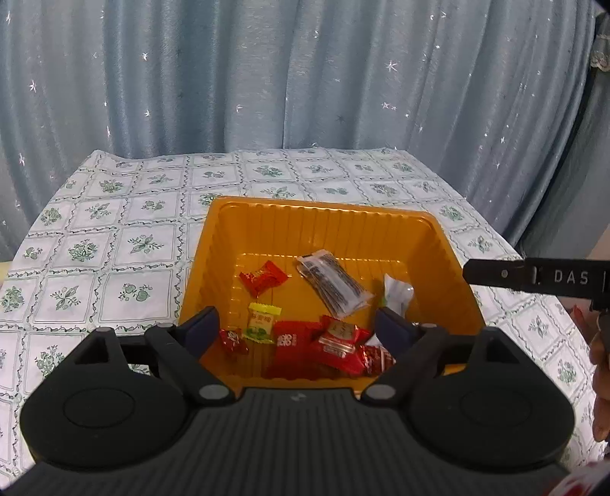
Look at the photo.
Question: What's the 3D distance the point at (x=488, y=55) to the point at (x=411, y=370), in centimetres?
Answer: It comes to 94 centimetres.

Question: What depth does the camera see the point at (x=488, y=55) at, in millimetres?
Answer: Close to 564 millimetres.

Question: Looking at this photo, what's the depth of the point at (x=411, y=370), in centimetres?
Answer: Estimated at 7 centimetres.

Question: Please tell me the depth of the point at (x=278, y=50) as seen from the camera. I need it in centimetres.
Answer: The camera is 47 centimetres from the point at (x=278, y=50).

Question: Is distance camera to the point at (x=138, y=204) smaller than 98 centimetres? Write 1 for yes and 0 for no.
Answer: 1

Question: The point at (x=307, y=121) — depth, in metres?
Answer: I'd estimate 0.62 metres.

